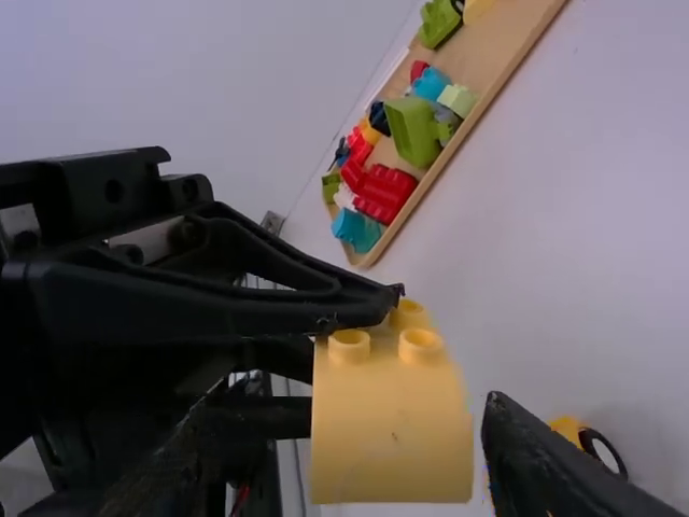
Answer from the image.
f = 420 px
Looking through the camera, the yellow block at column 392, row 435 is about 0.080 metres away.
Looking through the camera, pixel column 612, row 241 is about 0.250 metres away.
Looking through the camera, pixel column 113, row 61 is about 0.661 metres away.
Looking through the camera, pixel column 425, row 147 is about 0.424 metres away.
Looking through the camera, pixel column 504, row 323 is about 0.294 metres away.
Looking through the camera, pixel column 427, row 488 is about 0.082 metres away.
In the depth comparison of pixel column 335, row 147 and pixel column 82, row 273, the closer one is pixel column 82, row 273.
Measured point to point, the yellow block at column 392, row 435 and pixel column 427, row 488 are 0.014 metres apart.
